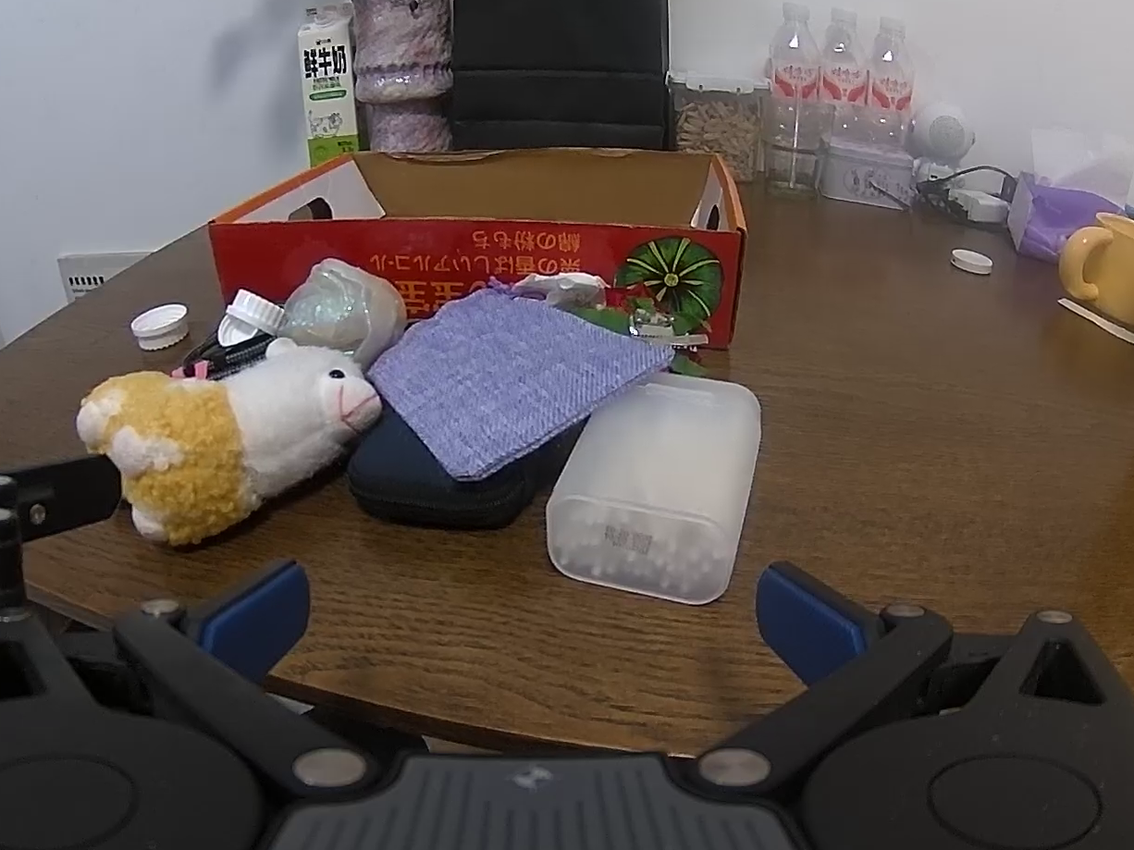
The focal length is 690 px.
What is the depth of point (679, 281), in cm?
36.0
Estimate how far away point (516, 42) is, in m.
0.731
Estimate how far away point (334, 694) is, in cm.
19.6
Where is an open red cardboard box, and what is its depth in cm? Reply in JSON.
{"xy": [479, 240], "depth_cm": 36.8}
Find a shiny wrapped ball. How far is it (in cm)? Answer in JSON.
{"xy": [345, 314], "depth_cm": 32.0}
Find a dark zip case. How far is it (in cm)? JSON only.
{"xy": [442, 486], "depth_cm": 24.9}
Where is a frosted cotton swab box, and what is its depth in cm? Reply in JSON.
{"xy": [659, 486], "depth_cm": 22.1}
